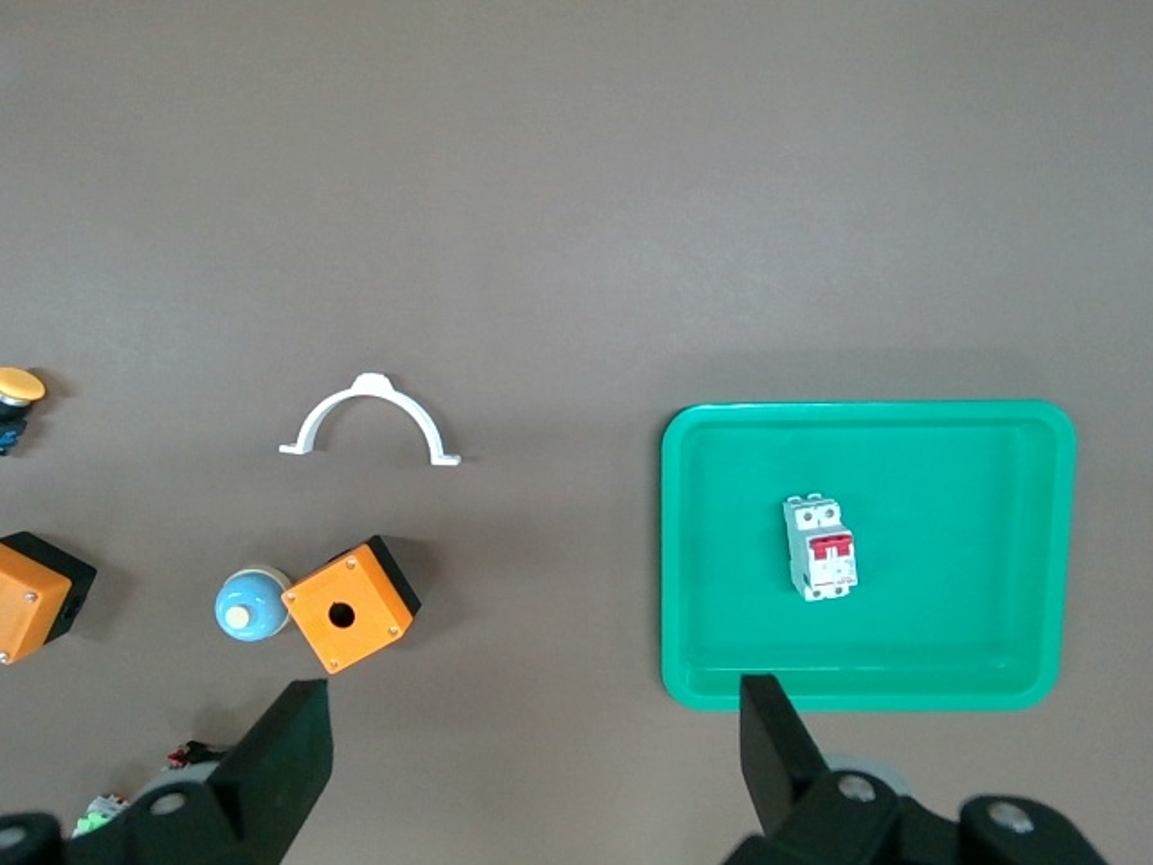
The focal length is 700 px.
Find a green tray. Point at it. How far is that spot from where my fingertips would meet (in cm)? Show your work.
Where the fingertips would meet: at (534, 689), depth: about 16.4 cm
Green tray: at (955, 491), depth: about 58.8 cm
Forward = object depth - fingertip depth = 58.8 - 16.4 = 42.4 cm
Right of the fingertips: about 32.9 cm
Down from the fingertips: about -1.3 cm
Straight-line distance = sqrt(forward^2 + right^2 + down^2) = sqrt(42.4^2 + 32.9^2 + (-1.3)^2) = 53.7 cm
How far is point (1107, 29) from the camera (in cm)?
53.7
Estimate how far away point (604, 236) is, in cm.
57.0
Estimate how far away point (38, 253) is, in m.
0.588
